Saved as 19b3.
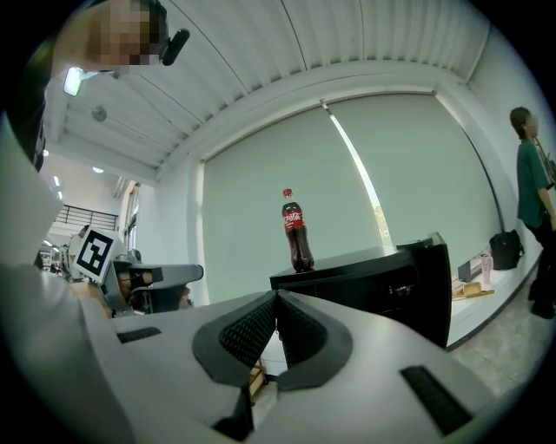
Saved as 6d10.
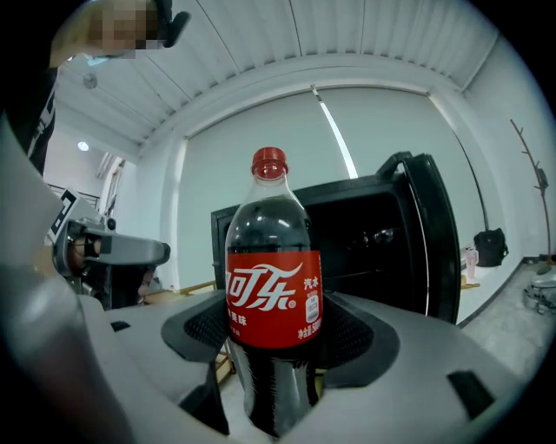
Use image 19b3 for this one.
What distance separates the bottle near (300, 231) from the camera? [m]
The z-distance from the camera to the bottle near (300, 231) is 0.3 m.
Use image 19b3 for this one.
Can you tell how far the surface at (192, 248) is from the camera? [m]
The photo places the surface at (192, 248) at a depth of 1.3 m.
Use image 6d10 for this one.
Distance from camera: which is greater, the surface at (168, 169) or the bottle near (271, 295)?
Given the surface at (168, 169) and the bottle near (271, 295), the farther one from the lens is the surface at (168, 169).
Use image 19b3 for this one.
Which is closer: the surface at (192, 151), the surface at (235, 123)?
Between the surface at (192, 151) and the surface at (235, 123), the one that comes first in depth is the surface at (235, 123).
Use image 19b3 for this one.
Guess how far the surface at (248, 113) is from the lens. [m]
The camera sees the surface at (248, 113) at a depth of 1.3 m.
